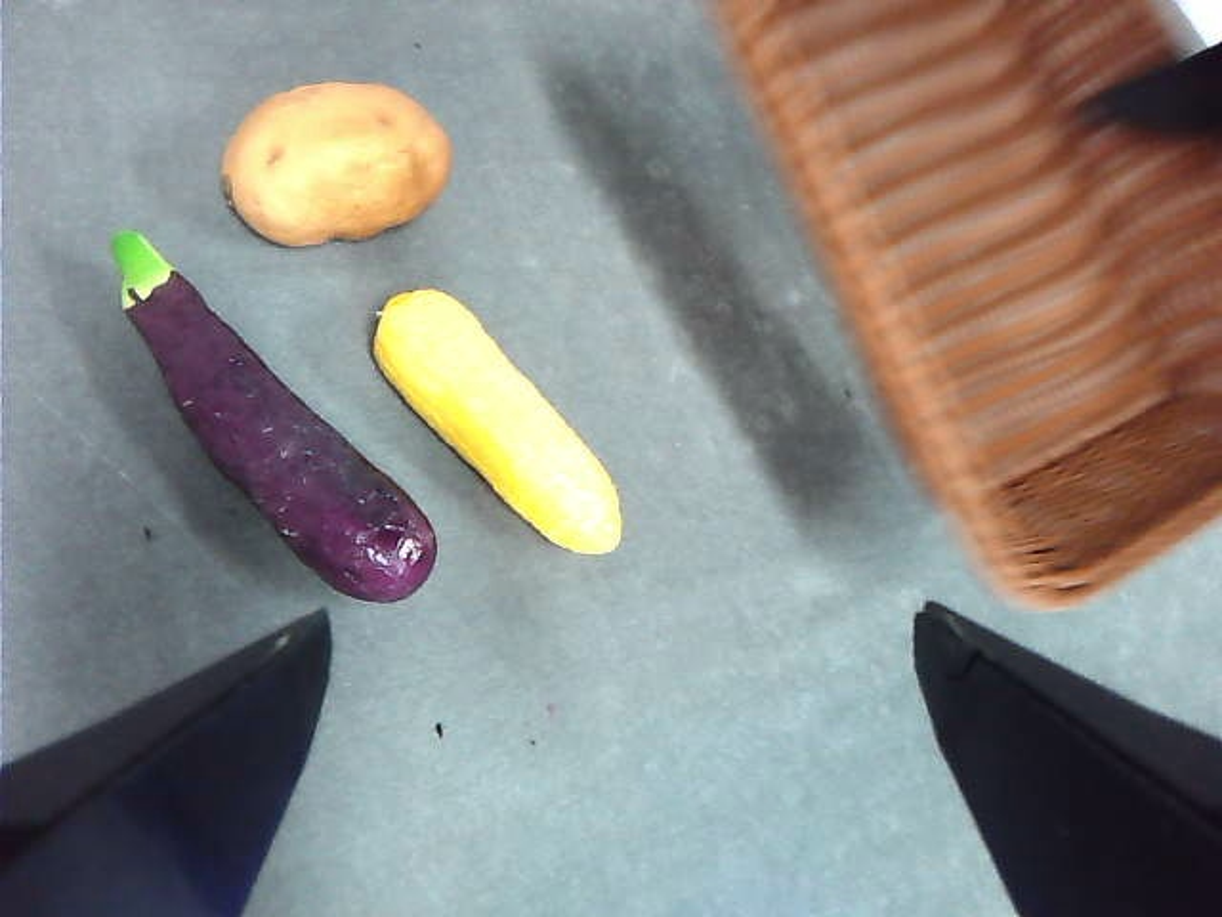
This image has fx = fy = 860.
From the viewpoint of someone looking back toward the camera, is the purple eggplant at (277, 440) on their left or right?
right

If I put my fingers on the right side of the purple eggplant at (277, 440), from the camera's view, are they between the purple eggplant at (277, 440) and the yellow corn at (499, 423)?
yes

